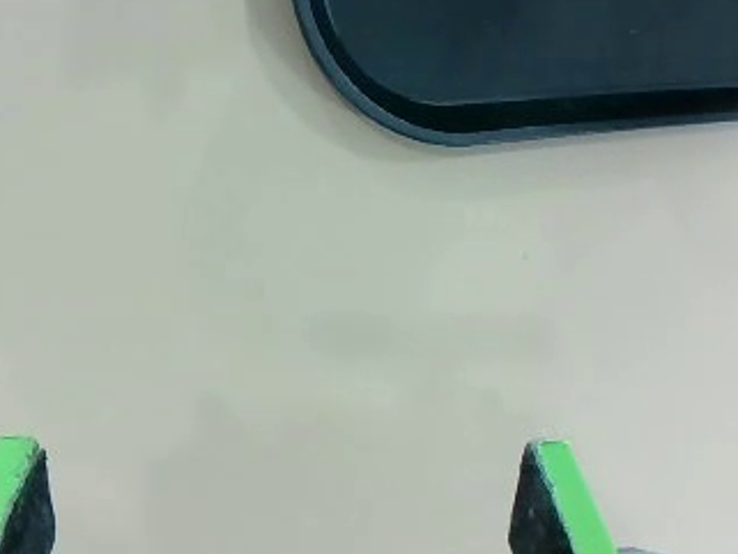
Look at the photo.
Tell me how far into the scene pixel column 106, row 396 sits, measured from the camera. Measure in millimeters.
275 mm.
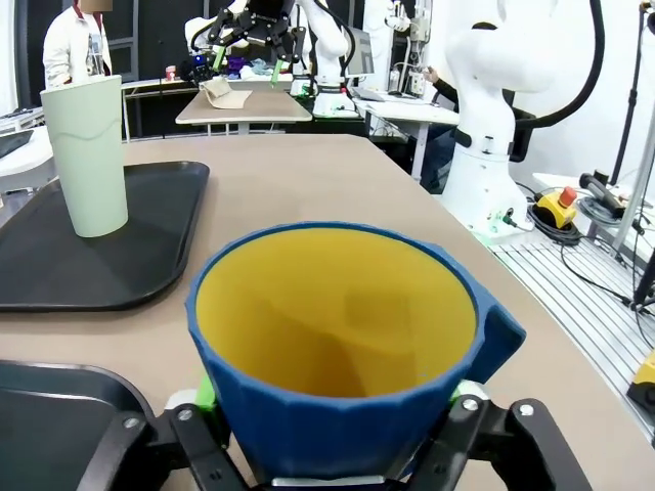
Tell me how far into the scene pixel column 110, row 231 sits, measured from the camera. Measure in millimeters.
343 mm.
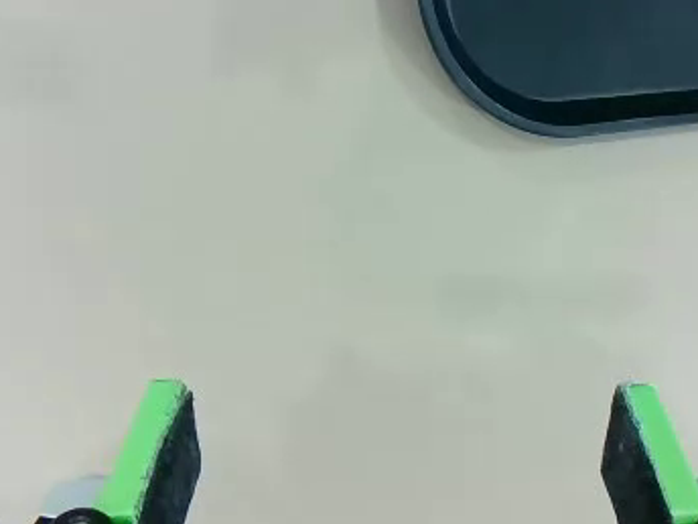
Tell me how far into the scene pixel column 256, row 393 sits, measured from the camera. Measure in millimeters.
292 mm.
